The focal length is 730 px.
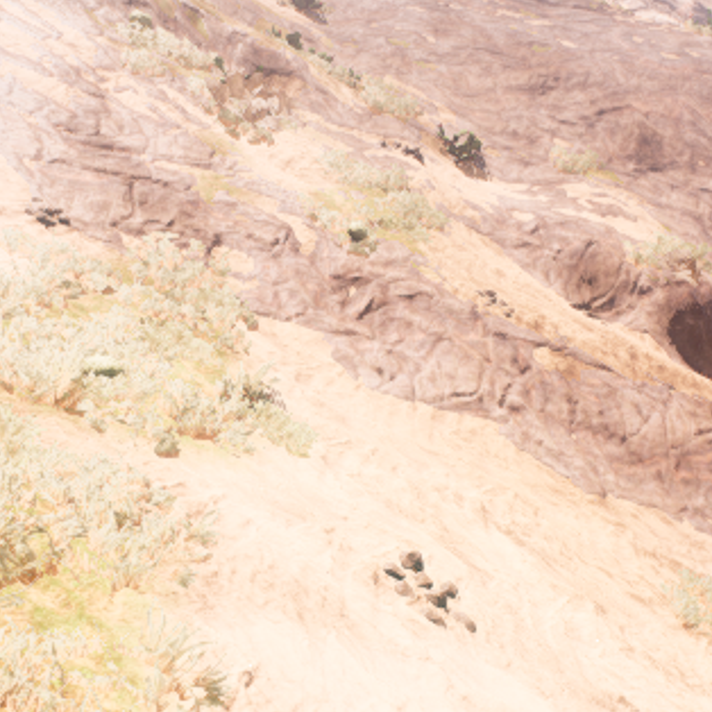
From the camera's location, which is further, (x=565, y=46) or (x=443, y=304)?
(x=565, y=46)

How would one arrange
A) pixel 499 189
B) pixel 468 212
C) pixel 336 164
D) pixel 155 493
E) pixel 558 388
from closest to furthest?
pixel 155 493, pixel 558 388, pixel 336 164, pixel 468 212, pixel 499 189

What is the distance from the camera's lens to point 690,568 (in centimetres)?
662

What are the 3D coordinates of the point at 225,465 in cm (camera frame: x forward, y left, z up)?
(438, 81, -69)

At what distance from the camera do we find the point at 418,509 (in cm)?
510

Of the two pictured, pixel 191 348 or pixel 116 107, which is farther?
pixel 116 107

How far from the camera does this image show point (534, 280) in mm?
10446

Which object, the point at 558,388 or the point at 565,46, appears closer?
the point at 558,388

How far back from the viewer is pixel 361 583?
12.4 ft

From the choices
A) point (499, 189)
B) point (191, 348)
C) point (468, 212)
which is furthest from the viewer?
point (499, 189)

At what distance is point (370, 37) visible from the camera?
16.2 meters

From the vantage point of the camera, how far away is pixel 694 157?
1569cm

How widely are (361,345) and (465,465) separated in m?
1.78

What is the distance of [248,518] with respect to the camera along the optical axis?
154 inches

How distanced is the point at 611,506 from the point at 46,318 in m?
5.35

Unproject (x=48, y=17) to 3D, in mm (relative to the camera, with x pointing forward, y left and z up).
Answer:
(9971, 4049, 4368)

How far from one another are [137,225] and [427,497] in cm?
426

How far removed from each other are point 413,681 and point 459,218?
8.48 metres

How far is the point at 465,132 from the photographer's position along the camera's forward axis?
524 inches

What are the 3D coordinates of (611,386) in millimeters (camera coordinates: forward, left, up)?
(8240, -2837, -385)

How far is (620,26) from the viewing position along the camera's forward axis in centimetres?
1991

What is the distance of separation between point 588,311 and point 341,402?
4.87 m

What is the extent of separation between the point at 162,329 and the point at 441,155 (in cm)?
827
